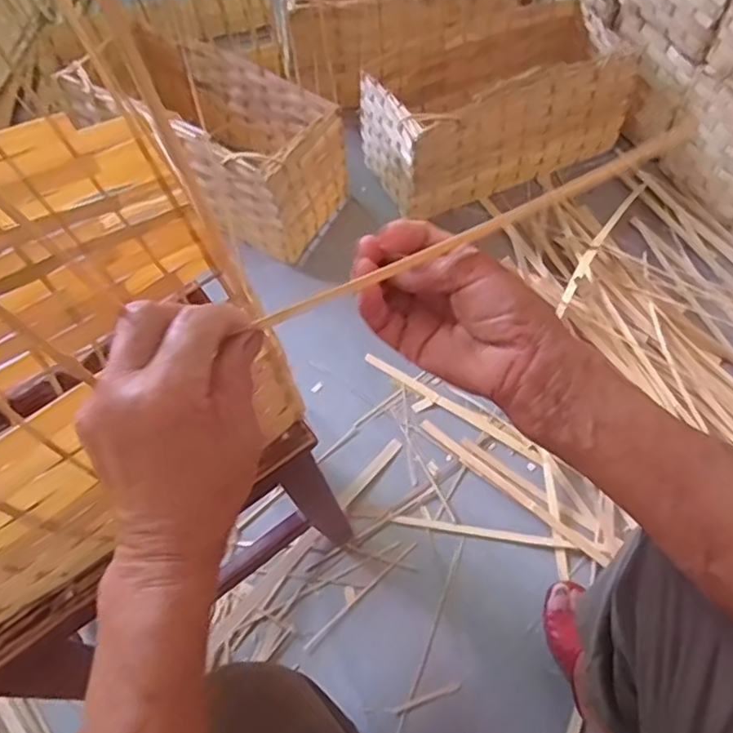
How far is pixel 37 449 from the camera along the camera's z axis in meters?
0.357

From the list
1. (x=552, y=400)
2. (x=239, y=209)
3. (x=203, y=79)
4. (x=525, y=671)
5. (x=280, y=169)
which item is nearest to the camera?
(x=552, y=400)

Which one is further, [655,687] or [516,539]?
[516,539]

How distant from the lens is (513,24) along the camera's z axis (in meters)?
1.096

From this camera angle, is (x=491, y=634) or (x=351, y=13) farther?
(x=351, y=13)

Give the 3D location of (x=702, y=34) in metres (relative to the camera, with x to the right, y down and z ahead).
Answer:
(0.520, -0.513, 0.949)

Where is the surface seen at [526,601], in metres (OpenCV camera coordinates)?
(0.212, 0.310, 0.829)

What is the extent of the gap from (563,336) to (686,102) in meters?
0.953

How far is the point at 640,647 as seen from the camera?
1.357 feet

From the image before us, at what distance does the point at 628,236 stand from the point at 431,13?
50.8 cm

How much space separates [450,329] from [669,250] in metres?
0.843

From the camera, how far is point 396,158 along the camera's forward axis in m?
1.039

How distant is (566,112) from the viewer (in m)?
1.044

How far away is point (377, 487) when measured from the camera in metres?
0.913

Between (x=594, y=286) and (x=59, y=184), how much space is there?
2.483ft

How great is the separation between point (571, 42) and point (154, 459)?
1.154m

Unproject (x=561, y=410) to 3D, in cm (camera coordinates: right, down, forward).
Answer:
(10.5, 2.3, 33.6)

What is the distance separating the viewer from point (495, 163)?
1.083 meters

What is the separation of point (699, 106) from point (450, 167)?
1.436 ft

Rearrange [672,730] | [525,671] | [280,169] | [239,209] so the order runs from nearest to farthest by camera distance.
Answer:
[672,730]
[525,671]
[280,169]
[239,209]

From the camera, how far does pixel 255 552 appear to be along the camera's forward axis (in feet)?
2.308

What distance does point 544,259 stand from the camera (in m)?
1.036

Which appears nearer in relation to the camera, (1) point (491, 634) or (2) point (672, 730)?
(2) point (672, 730)
